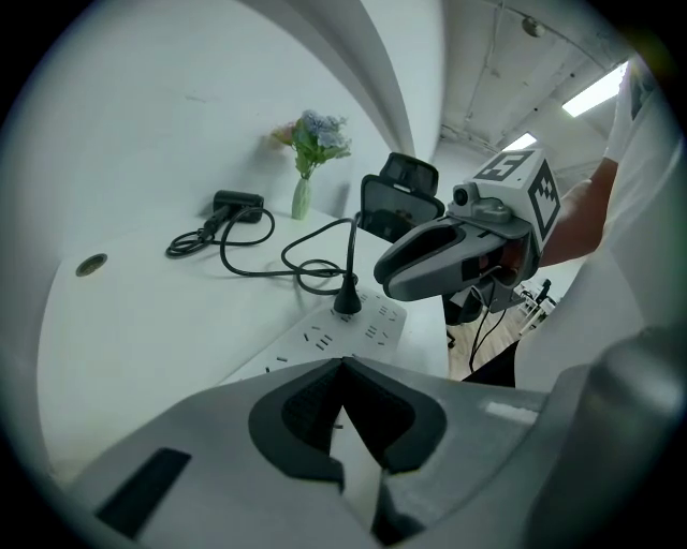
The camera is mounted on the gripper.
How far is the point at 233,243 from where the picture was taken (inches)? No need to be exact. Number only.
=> 11
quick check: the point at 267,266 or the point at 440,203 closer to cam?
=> point at 267,266
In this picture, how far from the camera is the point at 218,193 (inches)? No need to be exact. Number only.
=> 12
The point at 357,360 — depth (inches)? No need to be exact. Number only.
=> 4
